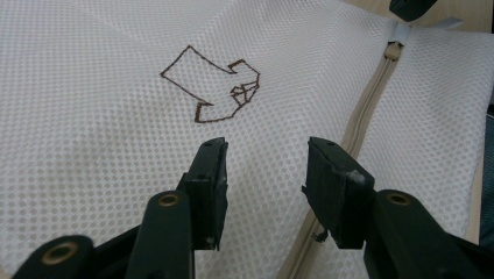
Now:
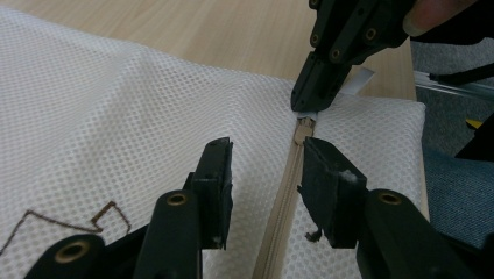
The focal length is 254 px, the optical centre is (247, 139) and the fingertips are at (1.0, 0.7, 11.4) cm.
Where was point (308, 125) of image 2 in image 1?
[396, 47]
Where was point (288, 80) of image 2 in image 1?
[381, 17]
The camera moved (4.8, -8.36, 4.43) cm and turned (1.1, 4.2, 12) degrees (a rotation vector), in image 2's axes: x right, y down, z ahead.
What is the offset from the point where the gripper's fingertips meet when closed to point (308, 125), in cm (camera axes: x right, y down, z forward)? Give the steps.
Same point in image 1: (396, 47)
Lens distortion: small
With the camera's turn undone = (396, 47) rotated by (-1.1, -4.2, -12) degrees = (351, 30)
Parallax in y = 30 - 125 = -95 px
Pixels from centre = 30 - 139 = -109 px
Depth = (focal length × move down - pixels from centre × move ahead) / parallax = (254 × (-8.36) - (-109) × 4.43) / (-95) = (-2123.44 - (-482.87)) / (-95) = -1640.57 / (-95) = 17.3 cm
Right of the camera = (x - centre x) × depth / focal length = (308 - 247) × 17.3 / 254 = 4.2 cm
Down from the camera = (y - centre y) × depth / focal length = (125 - 139) × 17.3 / 254 = -1.0 cm
Offset = (right, down, depth) - fingertips = (4.2, -1.0, 17.3) - (1.0, 0.7, 11.4) = (3.2, -1.7, 5.9) cm
Between the fingers? no
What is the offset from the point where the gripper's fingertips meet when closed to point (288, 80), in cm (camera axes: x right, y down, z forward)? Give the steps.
Same point in image 1: (381, 17)
Lens distortion: small
With the camera's turn undone = (381, 17) rotated by (-1.1, -4.2, -12) degrees = (331, 4)
Parallax in y = 4 - 80 = -76 px
Pixels from centre = 4 - 139 = -135 px
Depth = (focal length × move down - pixels from centre × move ahead) / parallax = (254 × (-8.36) - (-135) × 4.43) / (-76) = (-2123.44 - (-598.05)) / (-76) = -1525.39 / (-76) = 20.1 cm
Right of the camera = (x - centre x) × depth / focal length = (288 - 247) × 20.1 / 254 = 3.2 cm
Down from the camera = (y - centre y) × depth / focal length = (80 - 139) × 20.1 / 254 = -4.7 cm
Offset = (right, down, depth) - fingertips = (3.2, -4.7, 20.1) - (1.0, 0.7, 11.4) = (2.2, -5.4, 8.7) cm
Between the fingers? no
